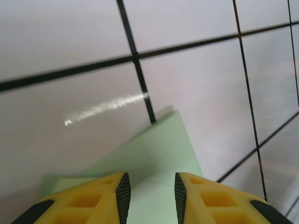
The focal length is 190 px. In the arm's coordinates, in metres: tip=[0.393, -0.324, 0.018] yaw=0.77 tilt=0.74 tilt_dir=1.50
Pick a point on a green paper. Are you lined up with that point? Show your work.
Green paper: at (159, 154)
Spot straight below the gripper: (142, 175)
Error right in the image ≈ 0.010 m
Error up in the image ≈ 0.011 m
Image right, in the arm's axes = (cos(yaw), sin(yaw)) = (cos(0.77), sin(0.77)) = (0.718, 0.696)
Image up, in the arm's axes = (-sin(yaw), cos(yaw)) = (-0.696, 0.718)
Move = error right × image right + error up × image up = 0.010 × (0.718, 0.696) + 0.011 × (-0.696, 0.718) = (0.000, 0.015) m
Goal = tip + move = (0.393, -0.324) + (0.000, 0.015) = (0.393, -0.309) m
Distance to move = √(0.000² + 0.015²) = 0.015 m
Lined up (within 0.02 m)? 0.015 < 0.02, so yes
